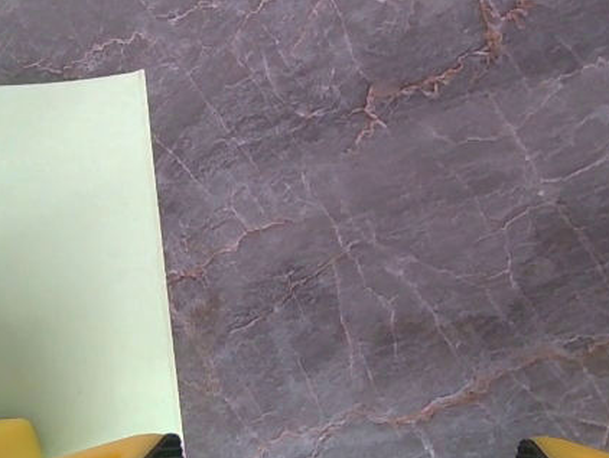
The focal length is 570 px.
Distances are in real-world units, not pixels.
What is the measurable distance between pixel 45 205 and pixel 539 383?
149 mm

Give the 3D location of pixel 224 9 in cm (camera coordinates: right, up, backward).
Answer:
(-2.1, 5.7, -15.0)

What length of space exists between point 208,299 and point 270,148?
43 millimetres

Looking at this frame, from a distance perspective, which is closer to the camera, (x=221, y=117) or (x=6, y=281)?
(x=221, y=117)

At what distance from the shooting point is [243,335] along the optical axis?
0.15 m

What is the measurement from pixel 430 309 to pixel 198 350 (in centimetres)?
6.5

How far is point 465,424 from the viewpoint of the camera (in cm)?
12.0

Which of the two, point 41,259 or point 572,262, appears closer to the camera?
point 572,262

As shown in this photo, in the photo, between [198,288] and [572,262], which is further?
[198,288]

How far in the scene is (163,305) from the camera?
159mm

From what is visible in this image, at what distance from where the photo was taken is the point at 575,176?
0.363 feet

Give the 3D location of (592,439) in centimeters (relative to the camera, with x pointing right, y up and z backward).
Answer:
(5.8, -4.3, -10.8)

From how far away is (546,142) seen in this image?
0.373 ft

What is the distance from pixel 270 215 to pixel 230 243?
0.55 inches

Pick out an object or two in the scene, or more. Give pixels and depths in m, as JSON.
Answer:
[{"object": "paper", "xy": [23, 253], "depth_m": 0.181}]

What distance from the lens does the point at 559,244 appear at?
0.368ft

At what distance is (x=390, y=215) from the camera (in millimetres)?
129

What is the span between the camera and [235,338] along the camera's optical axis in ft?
0.48
